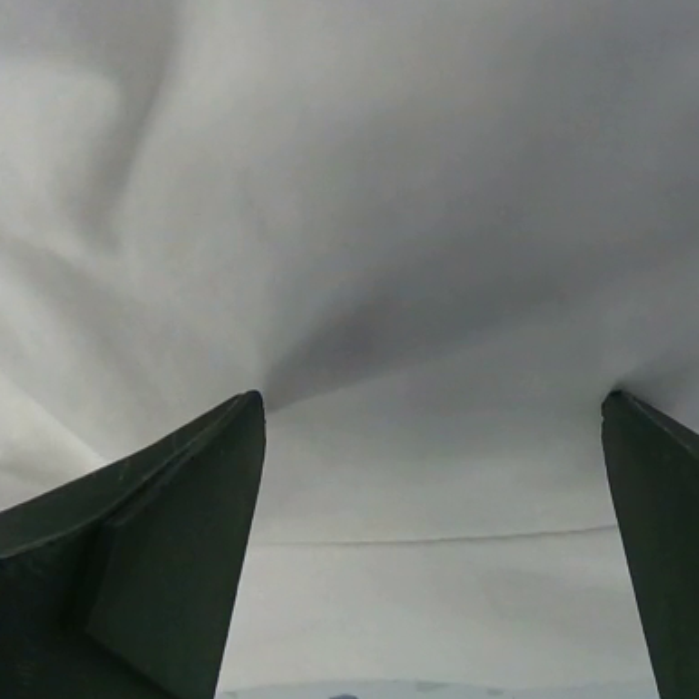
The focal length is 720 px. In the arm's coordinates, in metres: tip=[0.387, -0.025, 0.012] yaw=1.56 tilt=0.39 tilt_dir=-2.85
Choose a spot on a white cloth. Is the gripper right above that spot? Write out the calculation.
White cloth: at (431, 162)
Spot straight below the gripper: (436, 396)
Gap right in the picture ~ -0.001 m
Gap up in the picture ~ 0.052 m
Picture right, in the arm's axes = (cos(yaw), sin(yaw)) = (cos(1.56), sin(1.56)) = (0.011, 1.000)
Picture up, in the arm's axes = (-sin(yaw), cos(yaw)) = (-1.000, 0.011)
Move = gap right * picture right + gap up * picture up = -0.001 * (0.011, 1.000) + 0.052 * (-1.000, 0.011) = (-0.052, 0.000) m
Target = tip + move = (0.387, -0.025) + (-0.052, 0.000) = (0.335, -0.025) m
Length of the move = sqrt((-0.052)**2 + 0.000**2) = 0.052 m
Lined up (within 0.02 m)? 0.052 >= 0.02, so no
